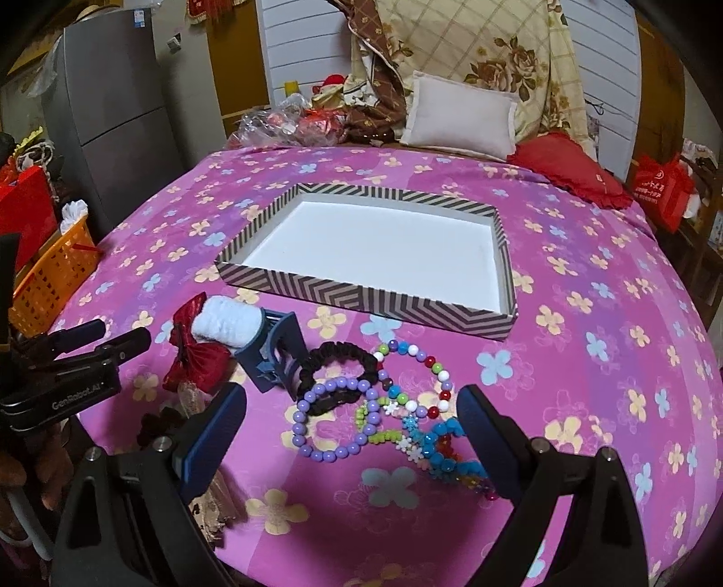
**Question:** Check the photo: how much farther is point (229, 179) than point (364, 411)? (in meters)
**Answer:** 0.420m

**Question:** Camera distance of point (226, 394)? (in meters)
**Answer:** 0.097m

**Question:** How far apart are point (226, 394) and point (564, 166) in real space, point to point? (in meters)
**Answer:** 0.888m

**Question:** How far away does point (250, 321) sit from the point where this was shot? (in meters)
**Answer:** 0.236m

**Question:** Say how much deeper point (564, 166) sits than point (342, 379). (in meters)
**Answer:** 0.309m

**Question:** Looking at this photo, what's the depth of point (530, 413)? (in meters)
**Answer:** 0.185m

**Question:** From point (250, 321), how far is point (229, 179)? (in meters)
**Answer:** 0.565m

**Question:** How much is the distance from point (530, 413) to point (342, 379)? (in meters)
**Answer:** 0.163m

